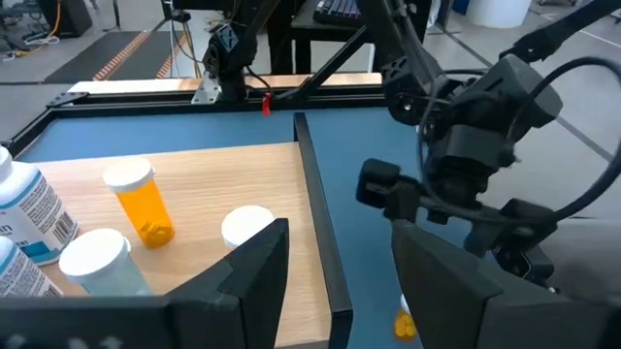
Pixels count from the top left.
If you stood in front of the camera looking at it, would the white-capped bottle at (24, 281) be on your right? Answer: yes
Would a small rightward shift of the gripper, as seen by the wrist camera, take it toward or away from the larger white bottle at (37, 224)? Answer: away from
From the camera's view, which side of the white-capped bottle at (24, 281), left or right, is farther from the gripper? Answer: left
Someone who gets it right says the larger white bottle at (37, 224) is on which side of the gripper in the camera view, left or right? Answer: left
